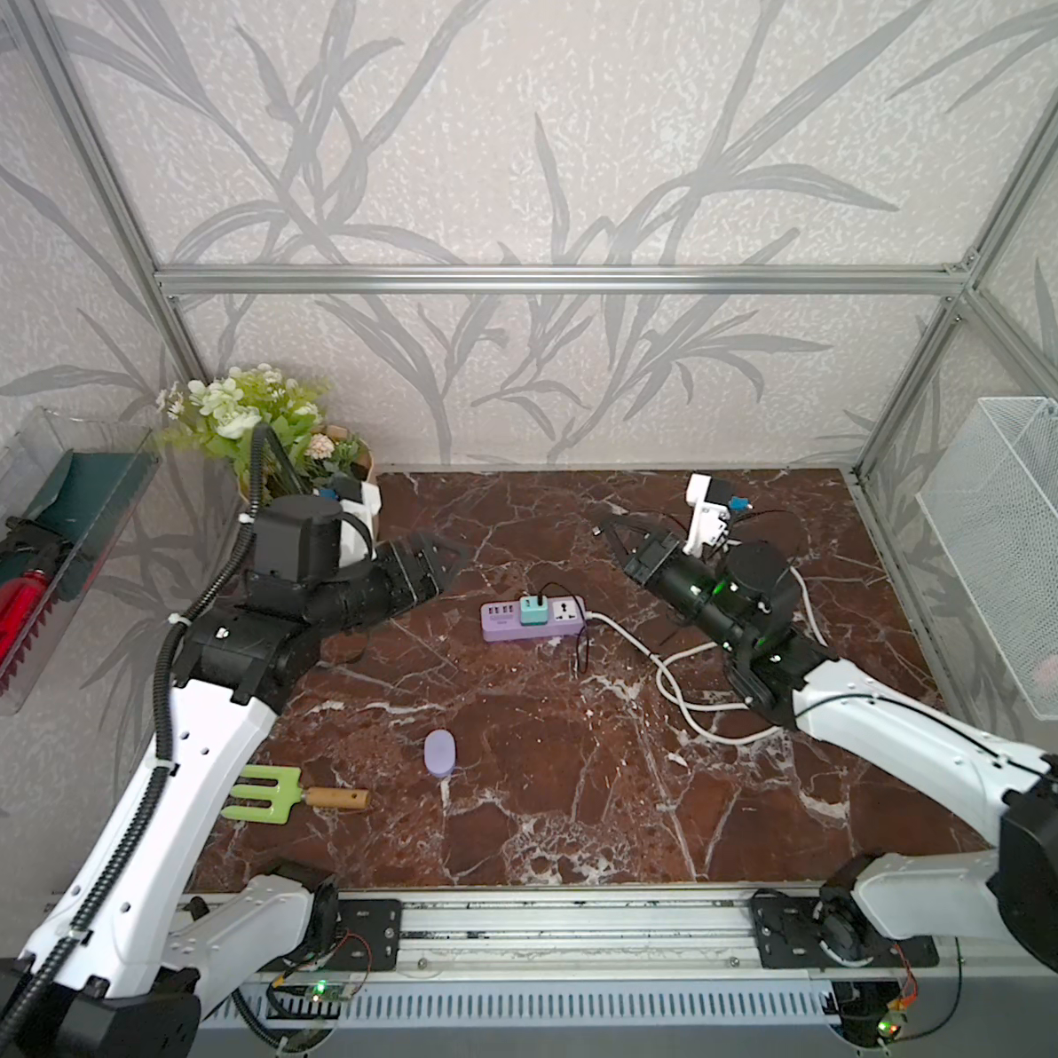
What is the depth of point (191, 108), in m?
0.803
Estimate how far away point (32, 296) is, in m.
0.753
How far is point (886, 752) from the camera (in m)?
0.523
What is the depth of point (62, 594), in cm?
62.9
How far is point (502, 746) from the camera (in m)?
0.900
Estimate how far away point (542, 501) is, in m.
1.185
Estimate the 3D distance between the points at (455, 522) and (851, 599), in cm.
67.1
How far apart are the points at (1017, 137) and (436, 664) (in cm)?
104.6
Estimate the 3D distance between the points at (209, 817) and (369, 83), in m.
0.810
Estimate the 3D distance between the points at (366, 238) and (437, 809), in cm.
78.8
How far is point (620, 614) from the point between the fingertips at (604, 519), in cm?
32.1
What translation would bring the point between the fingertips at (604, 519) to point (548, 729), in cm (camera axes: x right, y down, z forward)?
-5.8, 29.1, 16.0
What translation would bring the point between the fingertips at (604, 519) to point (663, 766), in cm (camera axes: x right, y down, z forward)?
9.6, 33.2, 12.8
